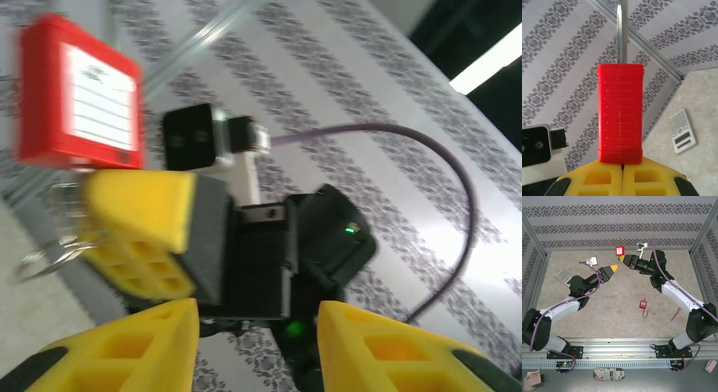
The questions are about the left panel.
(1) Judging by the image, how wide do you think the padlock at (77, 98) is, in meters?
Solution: roughly 0.042 m
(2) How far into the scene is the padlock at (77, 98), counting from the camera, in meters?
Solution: Somewhere near 0.103 m.
